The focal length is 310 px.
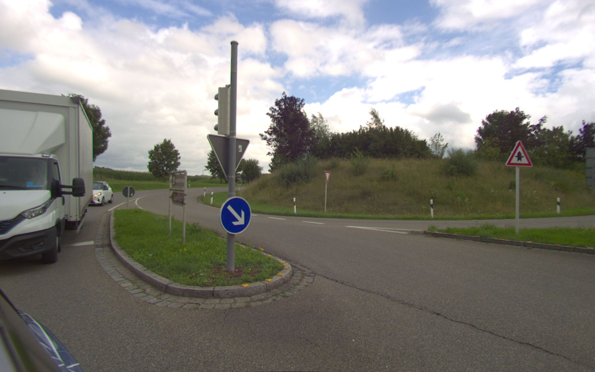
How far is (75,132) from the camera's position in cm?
779

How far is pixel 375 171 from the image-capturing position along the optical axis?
2659 centimetres

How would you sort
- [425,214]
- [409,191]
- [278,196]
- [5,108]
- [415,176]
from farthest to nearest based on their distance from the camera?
[278,196], [415,176], [409,191], [425,214], [5,108]

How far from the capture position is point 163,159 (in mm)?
56792

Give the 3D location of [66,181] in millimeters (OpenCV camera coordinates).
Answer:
(-5683, -91, 7756)

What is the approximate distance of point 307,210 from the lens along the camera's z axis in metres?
22.3

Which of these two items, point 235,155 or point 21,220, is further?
point 235,155

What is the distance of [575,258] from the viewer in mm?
6584

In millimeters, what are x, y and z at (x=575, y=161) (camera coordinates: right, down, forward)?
(44927, -3653, 49213)

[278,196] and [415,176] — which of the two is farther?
[278,196]

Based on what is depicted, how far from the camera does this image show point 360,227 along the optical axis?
12601mm

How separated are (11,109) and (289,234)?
7.86 metres

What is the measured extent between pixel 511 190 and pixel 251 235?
939 inches

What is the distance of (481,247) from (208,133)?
7.27 meters

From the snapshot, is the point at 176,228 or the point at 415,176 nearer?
the point at 176,228

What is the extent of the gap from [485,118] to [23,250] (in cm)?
5427

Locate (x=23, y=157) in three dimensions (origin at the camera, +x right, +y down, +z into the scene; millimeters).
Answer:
(-5753, -568, 6600)

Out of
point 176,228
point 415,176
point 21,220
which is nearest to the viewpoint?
point 21,220

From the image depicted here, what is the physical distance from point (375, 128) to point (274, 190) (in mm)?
15467

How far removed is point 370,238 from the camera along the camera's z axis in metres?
9.48

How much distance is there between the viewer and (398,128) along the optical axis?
119ft

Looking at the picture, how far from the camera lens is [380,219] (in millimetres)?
17127

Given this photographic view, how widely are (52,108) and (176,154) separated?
54302mm
